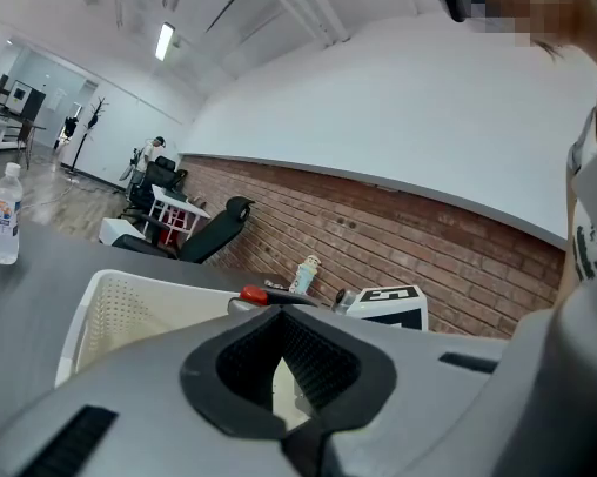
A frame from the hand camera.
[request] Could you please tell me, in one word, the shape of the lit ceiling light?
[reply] Rectangular
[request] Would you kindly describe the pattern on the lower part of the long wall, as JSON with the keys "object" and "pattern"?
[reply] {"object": "lower part of the long wall", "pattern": "brick"}
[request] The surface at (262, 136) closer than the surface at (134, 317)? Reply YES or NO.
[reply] NO
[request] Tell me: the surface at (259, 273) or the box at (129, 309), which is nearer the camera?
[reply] That's the box at (129, 309).
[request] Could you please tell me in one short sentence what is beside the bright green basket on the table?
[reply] The basket is actually white or cream rather than bright green, and a clear plastic bottle stands to its left.
